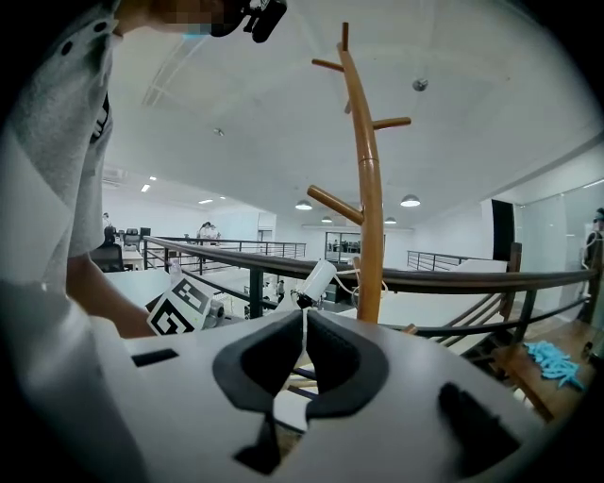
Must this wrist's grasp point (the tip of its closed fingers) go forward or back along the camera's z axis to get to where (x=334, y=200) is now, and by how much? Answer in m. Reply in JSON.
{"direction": "forward", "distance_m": 0.089}

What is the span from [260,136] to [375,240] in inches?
143.98

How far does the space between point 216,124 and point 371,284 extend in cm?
383.3

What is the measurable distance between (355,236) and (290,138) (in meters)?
5.49

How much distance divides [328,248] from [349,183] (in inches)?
149.29

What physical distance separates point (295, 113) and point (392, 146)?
2197 millimetres

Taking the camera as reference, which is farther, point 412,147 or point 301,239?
point 301,239

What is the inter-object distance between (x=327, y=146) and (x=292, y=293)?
373.5 cm

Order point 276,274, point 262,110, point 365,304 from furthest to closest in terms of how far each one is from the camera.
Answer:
point 262,110, point 276,274, point 365,304

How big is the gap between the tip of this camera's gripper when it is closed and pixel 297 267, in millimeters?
470

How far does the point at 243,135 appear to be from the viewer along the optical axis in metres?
2.65

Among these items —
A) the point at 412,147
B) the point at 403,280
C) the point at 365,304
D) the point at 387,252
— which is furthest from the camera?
the point at 387,252

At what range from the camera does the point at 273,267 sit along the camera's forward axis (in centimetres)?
61.6

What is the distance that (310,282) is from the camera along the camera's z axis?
0.21 m

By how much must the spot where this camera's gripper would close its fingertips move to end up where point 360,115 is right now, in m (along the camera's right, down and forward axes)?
(0.104, -0.269, 0.082)

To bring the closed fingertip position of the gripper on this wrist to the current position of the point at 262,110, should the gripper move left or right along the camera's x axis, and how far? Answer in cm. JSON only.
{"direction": "left", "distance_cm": 79.4}

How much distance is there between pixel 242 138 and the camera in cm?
272.8

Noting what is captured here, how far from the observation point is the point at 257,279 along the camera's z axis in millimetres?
677

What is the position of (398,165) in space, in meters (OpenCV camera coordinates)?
(2.472, -1.997, 3.097)

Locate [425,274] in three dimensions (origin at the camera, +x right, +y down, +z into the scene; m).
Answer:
(0.418, 0.114, 0.403)

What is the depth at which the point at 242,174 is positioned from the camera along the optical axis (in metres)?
4.06

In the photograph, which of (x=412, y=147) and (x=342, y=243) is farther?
(x=342, y=243)

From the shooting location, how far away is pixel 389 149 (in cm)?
267.7

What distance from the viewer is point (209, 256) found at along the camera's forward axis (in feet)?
2.56

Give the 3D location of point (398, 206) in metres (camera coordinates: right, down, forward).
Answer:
(3.644, -1.369, 4.871)

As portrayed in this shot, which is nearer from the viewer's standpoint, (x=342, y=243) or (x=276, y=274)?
(x=276, y=274)

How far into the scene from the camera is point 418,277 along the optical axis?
404mm
